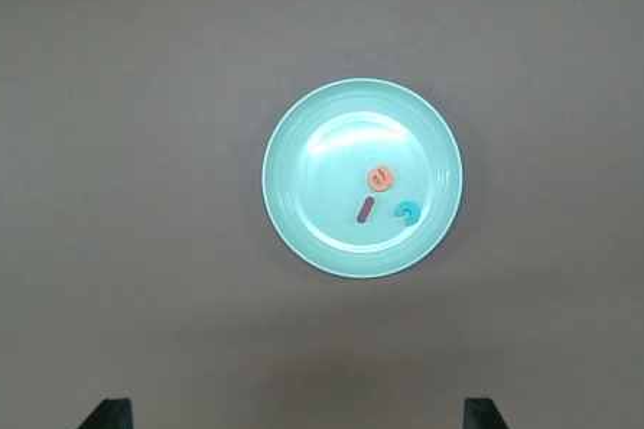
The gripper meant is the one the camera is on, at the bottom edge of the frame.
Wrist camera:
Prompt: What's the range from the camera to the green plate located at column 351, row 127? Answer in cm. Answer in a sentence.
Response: The distance between the lens and the green plate is 56.9cm.

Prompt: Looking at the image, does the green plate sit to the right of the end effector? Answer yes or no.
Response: yes

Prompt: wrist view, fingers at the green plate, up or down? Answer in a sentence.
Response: To point right at the green plate, the image-frame shift for the gripper is up.

